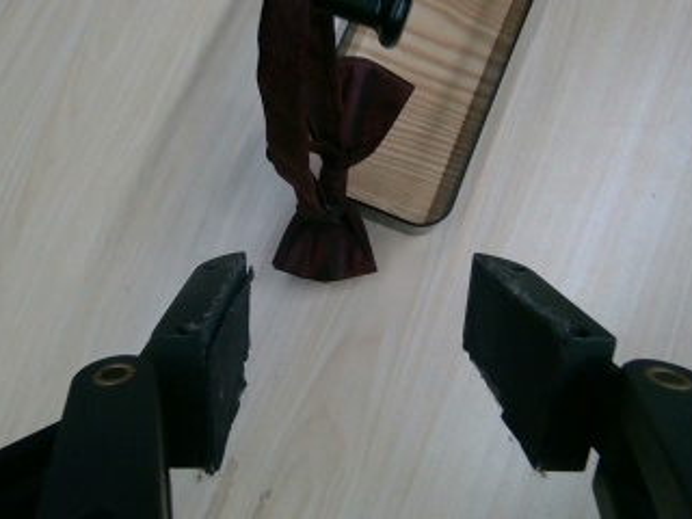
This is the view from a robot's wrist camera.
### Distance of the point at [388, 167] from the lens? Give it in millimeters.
291 millimeters

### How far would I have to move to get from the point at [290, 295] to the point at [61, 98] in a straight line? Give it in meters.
0.214 meters

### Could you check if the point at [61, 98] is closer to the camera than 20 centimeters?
Nope

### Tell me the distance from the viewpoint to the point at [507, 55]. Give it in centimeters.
29.9 centimeters

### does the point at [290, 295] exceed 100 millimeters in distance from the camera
Yep

